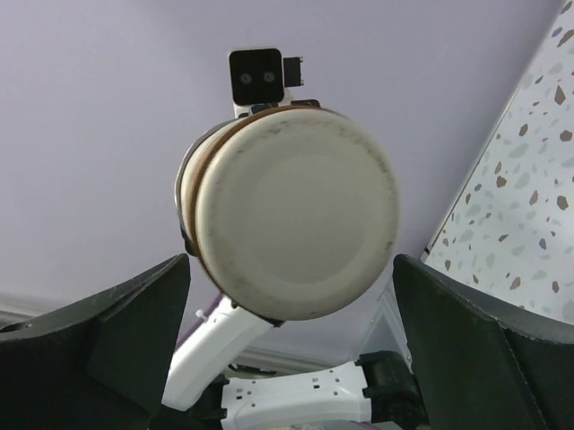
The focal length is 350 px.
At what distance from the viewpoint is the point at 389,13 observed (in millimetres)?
542

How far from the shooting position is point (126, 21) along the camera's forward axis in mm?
517

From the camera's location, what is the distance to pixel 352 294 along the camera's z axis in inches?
4.31

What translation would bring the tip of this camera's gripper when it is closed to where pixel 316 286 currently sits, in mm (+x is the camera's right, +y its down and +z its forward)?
(8, 2, -42)

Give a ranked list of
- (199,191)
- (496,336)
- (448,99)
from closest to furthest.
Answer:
(496,336), (199,191), (448,99)

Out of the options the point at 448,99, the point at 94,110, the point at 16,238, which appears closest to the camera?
the point at 94,110

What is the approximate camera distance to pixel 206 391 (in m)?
0.468

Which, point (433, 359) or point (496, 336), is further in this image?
point (433, 359)

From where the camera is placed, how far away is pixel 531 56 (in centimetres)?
57.1

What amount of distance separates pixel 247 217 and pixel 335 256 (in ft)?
0.095

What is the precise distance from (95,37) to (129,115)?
0.388 feet

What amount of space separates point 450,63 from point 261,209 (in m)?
0.609

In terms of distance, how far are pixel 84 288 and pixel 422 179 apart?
70.9 centimetres

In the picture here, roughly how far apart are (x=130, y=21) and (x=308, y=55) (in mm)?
272

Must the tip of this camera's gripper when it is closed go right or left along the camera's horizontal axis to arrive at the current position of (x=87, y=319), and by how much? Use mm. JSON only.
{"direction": "left", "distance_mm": 46}

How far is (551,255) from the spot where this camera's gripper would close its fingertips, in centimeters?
42.7

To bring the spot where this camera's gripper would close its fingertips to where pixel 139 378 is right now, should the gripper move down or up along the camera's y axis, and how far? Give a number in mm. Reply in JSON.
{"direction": "down", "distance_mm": 28}

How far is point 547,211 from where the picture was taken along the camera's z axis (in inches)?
17.76

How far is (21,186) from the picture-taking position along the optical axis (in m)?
0.614

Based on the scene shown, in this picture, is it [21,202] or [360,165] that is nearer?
[360,165]

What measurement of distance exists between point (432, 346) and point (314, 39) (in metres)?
0.547

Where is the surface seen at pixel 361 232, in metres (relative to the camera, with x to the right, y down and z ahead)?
(0.020, 0.004, 0.107)

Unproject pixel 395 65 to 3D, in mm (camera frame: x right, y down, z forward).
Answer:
(167, -255, 577)

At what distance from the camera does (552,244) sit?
17.09 inches

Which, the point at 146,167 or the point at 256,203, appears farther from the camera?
the point at 146,167

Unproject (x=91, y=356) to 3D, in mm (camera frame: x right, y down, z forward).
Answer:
(-45, 30, 78)

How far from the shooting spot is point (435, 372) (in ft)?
0.342
